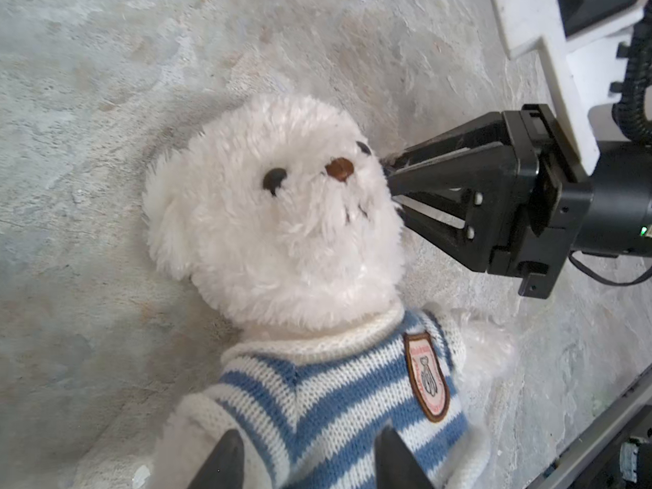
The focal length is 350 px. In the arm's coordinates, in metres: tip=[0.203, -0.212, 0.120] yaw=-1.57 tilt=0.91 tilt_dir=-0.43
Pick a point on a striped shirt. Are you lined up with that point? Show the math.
Striped shirt: at (310, 411)
Spot straight below the gripper: (261, 433)
Gap right in the picture ≈ 0.020 m
Gap up in the picture ≈ 0.005 m
Picture right, in the arm's axes = (cos(yaw), sin(yaw)) = (cos(-1.57), sin(-1.57)) = (0.001, -1.000)
Picture up, in the arm's axes = (-sin(yaw), cos(yaw)) = (1.000, 0.001)
Move = gap right * picture right + gap up * picture up = 0.020 * (0.001, -1.000) + 0.005 * (1.000, 0.001) = (0.005, -0.020) m
New position = tip + move = (0.203, -0.212) + (0.005, -0.020) = (0.208, -0.232) m
Distance to move = sqrt(0.005^2 + (-0.020)^2) = 0.021 m
Lined up (within 0.02 m)? 0.021 >= 0.02, so no
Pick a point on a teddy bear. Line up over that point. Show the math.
Teddy bear: at (271, 210)
Spot straight below the gripper: (261, 433)
Gap right in the picture ≈ 0.005 m
Gap up in the picture ≈ 0.083 m
Picture right, in the arm's axes = (cos(yaw), sin(yaw)) = (cos(-1.57), sin(-1.57)) = (0.001, -1.000)
Picture up, in the arm's axes = (-sin(yaw), cos(yaw)) = (1.000, 0.001)
Move = gap right * picture right + gap up * picture up = 0.005 * (0.001, -1.000) + 0.083 * (1.000, 0.001) = (0.083, -0.005) m
New position = tip + move = (0.203, -0.212) + (0.083, -0.005) = (0.286, -0.217) m
Distance to move = sqrt(0.083^2 + (-0.005)^2) = 0.083 m
Lined up already (within 0.02 m)? 0.083 >= 0.02, so no
